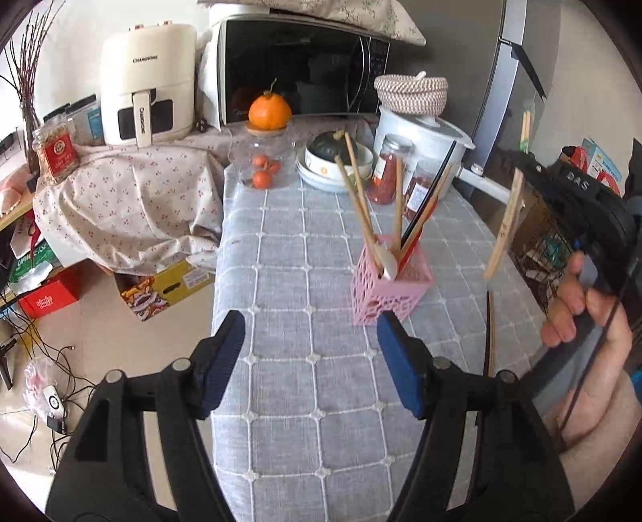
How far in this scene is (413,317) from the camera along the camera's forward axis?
32.5 centimetres

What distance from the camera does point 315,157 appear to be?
0.466 m

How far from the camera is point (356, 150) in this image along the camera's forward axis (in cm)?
50.1

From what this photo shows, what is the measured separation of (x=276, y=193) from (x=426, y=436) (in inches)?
19.02

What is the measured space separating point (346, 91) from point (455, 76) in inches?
13.98

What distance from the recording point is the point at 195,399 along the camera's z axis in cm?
6.1

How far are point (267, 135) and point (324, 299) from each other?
317mm

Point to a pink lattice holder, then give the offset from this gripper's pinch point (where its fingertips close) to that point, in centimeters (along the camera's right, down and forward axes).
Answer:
(391,287), offset (8.7, 0.2, 12.0)

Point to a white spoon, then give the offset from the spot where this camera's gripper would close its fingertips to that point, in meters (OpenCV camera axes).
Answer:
[388, 263], offset (0.071, -0.025, 0.085)

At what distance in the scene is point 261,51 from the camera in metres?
0.370

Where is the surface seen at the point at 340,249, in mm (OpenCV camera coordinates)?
(49, -5, 402)

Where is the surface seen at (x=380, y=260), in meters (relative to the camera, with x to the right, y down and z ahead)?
(0.062, 0.007, 0.211)

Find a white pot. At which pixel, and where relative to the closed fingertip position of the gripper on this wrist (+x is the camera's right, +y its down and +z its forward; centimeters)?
(421, 134), offset (22.2, -26.9, 28.4)

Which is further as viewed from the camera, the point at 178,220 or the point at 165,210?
the point at 178,220

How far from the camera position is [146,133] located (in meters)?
0.358

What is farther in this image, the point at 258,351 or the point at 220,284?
the point at 220,284

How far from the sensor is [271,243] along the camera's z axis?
39.3 centimetres

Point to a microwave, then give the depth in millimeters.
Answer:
(297, 68), 436 millimeters

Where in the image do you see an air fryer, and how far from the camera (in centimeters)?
(147,80), 32.1 centimeters

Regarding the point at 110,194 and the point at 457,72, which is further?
the point at 457,72

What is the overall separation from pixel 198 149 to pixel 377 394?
553 millimetres

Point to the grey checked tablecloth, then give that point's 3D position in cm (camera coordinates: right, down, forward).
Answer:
(304, 249), at (-0.8, -0.5, 39.2)

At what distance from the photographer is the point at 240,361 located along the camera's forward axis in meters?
0.259
